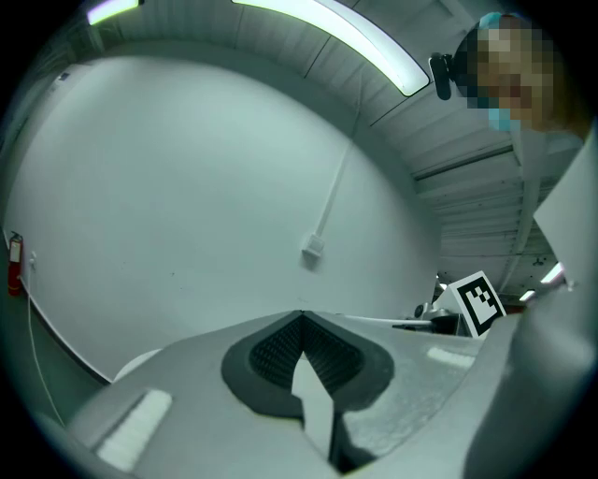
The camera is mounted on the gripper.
Depth estimate for the surface at 277,183, please. Answer in inches.
25.4
How far away from the viewer does the surface at 305,164 sit, in inches?
28.5
How far does the camera sit from the surface at 319,235, in inches?
28.3
How far into the scene is the surface at 385,185, counting from the camera, in inches?
41.5
